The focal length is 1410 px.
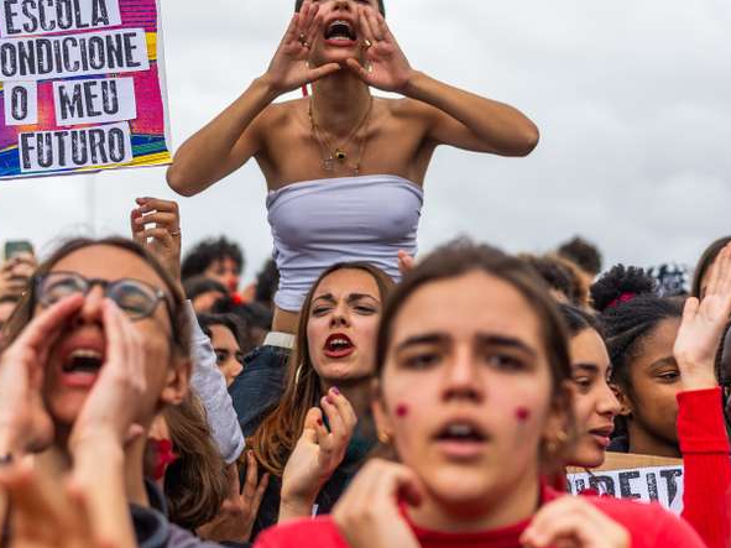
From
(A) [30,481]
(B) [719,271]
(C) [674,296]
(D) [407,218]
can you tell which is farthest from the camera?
(C) [674,296]

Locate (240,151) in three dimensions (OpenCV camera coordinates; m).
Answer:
(-0.47, -0.46, 5.32)

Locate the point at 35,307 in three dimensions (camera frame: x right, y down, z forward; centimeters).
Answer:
(-84, 8, 357)

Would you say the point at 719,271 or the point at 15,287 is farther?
the point at 15,287

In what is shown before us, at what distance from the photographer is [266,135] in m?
5.40

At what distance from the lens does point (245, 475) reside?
5105mm

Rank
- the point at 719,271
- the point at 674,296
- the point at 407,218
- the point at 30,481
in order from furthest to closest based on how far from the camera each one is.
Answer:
1. the point at 674,296
2. the point at 407,218
3. the point at 719,271
4. the point at 30,481

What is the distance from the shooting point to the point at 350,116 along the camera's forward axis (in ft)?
17.4

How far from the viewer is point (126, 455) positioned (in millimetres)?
3230

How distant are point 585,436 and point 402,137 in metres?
1.43

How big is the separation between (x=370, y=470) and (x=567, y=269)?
5.69m

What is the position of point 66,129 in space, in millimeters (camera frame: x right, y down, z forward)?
(-1090, -527, 5115)

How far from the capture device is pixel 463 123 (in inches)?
201

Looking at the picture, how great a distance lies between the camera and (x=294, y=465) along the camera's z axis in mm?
4286

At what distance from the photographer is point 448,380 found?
8.78 ft

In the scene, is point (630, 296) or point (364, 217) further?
point (630, 296)

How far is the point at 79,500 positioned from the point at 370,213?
2.94 m

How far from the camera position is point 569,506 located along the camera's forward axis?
2.56 meters

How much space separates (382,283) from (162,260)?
801mm

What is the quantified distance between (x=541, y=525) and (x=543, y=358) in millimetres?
413

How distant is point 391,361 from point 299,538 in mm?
406

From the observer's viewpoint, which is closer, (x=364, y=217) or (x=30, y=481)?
(x=30, y=481)

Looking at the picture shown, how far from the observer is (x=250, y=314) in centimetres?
834
